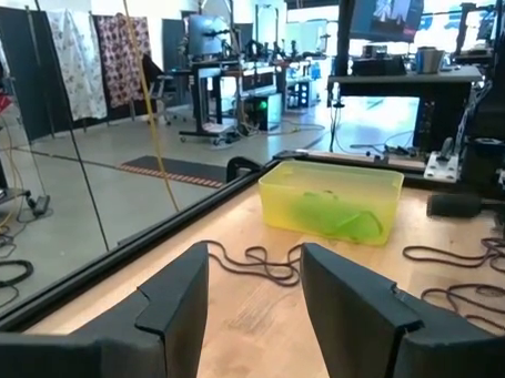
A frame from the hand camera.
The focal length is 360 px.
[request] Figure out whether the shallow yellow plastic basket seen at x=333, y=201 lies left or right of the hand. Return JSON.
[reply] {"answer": "right"}
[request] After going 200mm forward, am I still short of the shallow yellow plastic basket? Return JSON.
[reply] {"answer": true}
